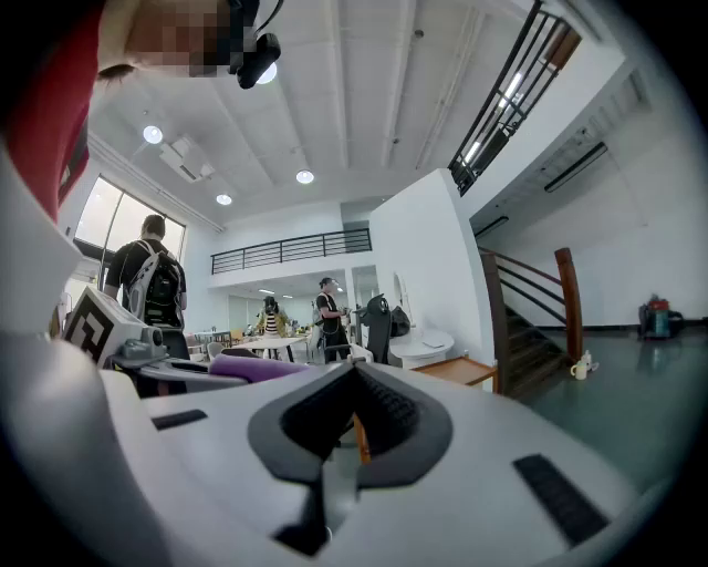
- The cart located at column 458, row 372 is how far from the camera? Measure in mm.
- About 651 mm.
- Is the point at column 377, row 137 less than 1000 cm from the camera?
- Yes
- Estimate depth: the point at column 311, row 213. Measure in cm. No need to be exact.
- I'd estimate 533 cm.
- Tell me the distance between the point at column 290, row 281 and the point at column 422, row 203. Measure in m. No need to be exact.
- roughly 4.86 m
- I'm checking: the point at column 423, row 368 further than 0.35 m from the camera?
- Yes
